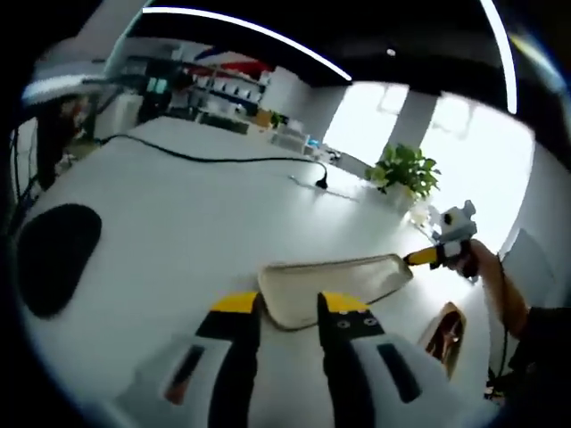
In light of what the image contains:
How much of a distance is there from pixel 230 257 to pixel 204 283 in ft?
0.123

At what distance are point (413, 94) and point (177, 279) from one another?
11.267 feet

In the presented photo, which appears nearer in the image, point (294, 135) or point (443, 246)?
point (443, 246)

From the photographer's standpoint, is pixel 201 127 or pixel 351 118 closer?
pixel 201 127

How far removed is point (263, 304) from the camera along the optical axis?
117mm

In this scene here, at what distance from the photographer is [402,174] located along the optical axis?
0.840 meters

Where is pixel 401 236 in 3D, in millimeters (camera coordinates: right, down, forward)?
(297, 65, 436)

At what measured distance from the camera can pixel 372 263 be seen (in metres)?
0.231

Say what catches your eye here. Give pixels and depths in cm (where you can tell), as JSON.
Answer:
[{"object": "black cable", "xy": [222, 159]}, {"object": "beige fabric cutlery case", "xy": [335, 281], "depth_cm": 17.1}, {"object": "potted plant", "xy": [405, 169], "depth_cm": 82.9}, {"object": "white table", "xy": [195, 231], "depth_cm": 15.2}]

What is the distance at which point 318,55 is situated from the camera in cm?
262.7

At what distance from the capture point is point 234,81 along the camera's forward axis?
133.65 inches

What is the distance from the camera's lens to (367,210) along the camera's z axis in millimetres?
513

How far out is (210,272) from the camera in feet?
0.400

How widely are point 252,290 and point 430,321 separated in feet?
0.738

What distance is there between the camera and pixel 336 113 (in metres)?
3.573

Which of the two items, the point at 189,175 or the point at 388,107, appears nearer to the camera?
the point at 189,175

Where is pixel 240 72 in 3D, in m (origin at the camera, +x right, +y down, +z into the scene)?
(-1.178, -3.251, 3.346)

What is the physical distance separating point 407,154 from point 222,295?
1.029 meters
